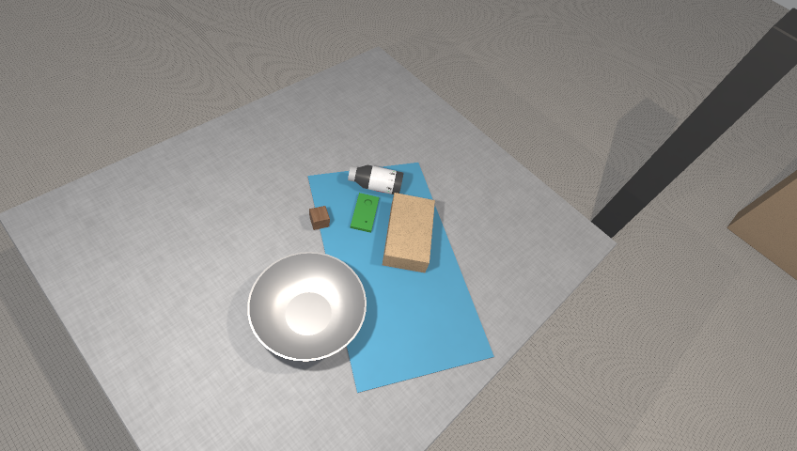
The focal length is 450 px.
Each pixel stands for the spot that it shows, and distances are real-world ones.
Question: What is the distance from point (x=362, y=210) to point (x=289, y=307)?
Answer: 23.5 cm

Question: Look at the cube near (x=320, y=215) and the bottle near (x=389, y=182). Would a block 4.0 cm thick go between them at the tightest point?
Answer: yes

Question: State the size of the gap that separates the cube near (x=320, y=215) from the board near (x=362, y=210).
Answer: 3.9 cm

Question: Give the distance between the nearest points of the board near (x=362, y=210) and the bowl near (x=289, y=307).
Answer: 10.3 cm

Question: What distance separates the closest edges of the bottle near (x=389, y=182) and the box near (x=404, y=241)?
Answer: 1.3 cm

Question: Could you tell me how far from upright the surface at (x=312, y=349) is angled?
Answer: 52°

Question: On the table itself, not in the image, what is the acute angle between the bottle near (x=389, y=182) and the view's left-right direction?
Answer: 8°

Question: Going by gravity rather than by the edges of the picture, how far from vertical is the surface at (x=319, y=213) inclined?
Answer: 90°

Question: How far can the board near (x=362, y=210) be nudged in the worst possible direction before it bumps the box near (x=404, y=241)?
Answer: 2.7 cm

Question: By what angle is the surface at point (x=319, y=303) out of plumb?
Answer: 90°

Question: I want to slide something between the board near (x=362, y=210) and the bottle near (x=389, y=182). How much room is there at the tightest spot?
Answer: 1.1 cm

